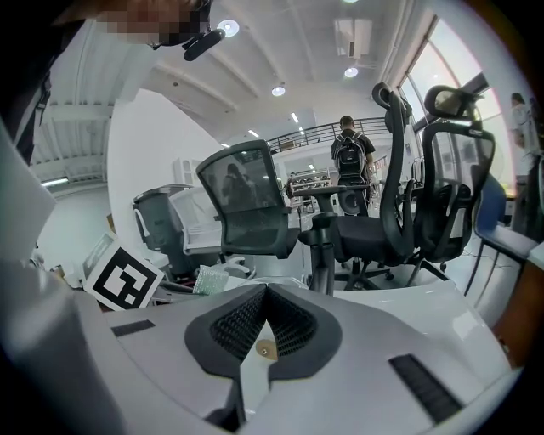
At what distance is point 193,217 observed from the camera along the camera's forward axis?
38.98 inches

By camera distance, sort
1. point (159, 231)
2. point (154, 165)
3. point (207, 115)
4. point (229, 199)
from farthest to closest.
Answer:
point (207, 115) → point (154, 165) → point (159, 231) → point (229, 199)

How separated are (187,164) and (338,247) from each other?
304.9cm

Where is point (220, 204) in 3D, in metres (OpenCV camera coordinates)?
(-0.307, -0.102, 0.785)

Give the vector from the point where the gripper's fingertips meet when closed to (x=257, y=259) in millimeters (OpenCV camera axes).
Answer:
(-105, 359, 1197)

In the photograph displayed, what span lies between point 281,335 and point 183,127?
3.792 metres

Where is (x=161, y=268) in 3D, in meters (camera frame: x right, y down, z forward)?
(-0.644, 0.292, 0.605)

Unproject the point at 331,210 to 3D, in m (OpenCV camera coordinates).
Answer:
(0.265, -0.043, 0.510)

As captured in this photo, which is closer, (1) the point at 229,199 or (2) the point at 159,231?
(1) the point at 229,199

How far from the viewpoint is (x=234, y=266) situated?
4.079 ft

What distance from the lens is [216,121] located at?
4.681 metres

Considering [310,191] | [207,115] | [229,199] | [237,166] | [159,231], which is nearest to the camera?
[310,191]

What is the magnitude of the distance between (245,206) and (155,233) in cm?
104.2

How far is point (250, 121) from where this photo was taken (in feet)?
16.334

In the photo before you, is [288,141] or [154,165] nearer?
[154,165]

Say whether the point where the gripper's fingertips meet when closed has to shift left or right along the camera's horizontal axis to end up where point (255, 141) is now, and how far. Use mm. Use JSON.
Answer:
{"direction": "left", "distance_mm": 50}

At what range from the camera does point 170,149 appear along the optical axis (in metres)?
2.052

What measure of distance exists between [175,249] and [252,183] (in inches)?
40.30

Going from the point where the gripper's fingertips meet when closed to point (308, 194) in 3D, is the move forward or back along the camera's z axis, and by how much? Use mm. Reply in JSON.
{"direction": "forward", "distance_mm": 424}

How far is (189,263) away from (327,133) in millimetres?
6646

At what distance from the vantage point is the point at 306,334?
5.7 cm

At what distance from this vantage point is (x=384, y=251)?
39.9 cm

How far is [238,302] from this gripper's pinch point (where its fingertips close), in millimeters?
36

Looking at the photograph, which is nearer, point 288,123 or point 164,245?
point 164,245

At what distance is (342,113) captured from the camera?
13.435ft

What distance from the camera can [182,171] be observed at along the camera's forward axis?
221.9 centimetres

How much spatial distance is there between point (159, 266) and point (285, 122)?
653.8 cm
